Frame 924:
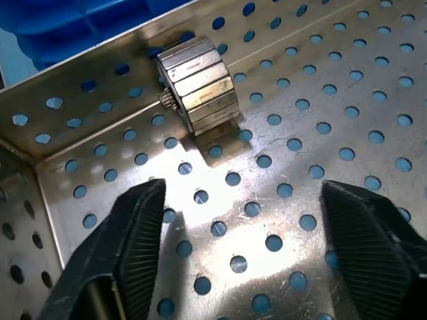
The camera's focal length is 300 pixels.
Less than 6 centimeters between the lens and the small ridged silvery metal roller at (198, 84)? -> Nope.
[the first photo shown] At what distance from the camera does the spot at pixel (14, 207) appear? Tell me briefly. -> The spot at pixel (14, 207) sits 10.5 centimeters from the camera.
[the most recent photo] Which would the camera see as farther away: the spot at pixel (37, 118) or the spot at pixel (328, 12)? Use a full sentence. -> Of the spot at pixel (37, 118) and the spot at pixel (328, 12), the one sitting further away is the spot at pixel (328, 12).
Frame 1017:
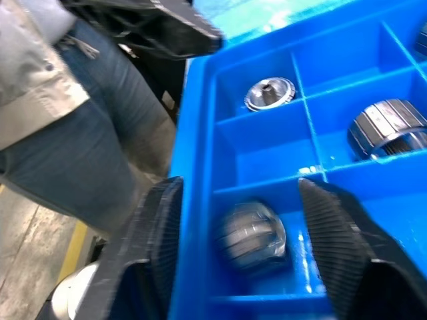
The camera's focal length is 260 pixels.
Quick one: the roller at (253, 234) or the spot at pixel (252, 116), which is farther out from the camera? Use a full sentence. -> Comparing the roller at (253, 234) and the spot at pixel (252, 116), the more distant object is the spot at pixel (252, 116).
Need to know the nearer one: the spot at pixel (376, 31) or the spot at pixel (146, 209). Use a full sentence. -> Of the spot at pixel (376, 31) and the spot at pixel (146, 209), the lower depth value goes to the spot at pixel (146, 209).
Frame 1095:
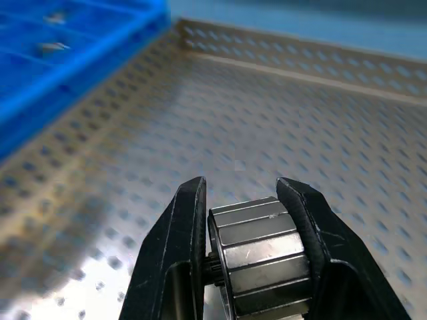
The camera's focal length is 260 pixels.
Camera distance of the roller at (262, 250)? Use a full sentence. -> Seen from the camera, the roller at (262, 250) lies at a depth of 7.2 centimeters.
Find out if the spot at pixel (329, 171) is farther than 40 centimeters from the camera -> Nope.
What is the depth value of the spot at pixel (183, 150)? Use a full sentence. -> Relative to the camera, the spot at pixel (183, 150) sits at a depth of 22.8 centimeters.
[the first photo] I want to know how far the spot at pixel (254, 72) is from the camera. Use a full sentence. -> Relative to the camera, the spot at pixel (254, 72) sits at a depth of 14.5 centimeters.
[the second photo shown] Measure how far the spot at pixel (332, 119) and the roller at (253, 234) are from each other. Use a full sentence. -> As the crow flies, the spot at pixel (332, 119) to the roller at (253, 234) is 8.8 centimeters.
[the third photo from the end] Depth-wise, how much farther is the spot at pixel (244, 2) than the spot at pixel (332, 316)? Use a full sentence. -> From the viewpoint, the spot at pixel (244, 2) is farther than the spot at pixel (332, 316) by approximately 2.8 centimeters.
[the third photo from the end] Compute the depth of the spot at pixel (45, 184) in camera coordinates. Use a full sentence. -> The distance between the lens and the spot at pixel (45, 184) is 12.9 centimeters.
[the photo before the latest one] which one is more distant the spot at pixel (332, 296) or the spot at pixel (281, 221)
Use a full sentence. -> Of the spot at pixel (332, 296) and the spot at pixel (281, 221), the camera is farther from the spot at pixel (281, 221).
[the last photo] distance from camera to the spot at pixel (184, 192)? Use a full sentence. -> As far as I can tell, the spot at pixel (184, 192) is 8.4 centimeters from the camera.
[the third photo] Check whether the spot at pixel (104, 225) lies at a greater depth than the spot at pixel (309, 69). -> Nope.
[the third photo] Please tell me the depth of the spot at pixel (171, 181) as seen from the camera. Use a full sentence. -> The camera is separated from the spot at pixel (171, 181) by 20.8 centimeters.
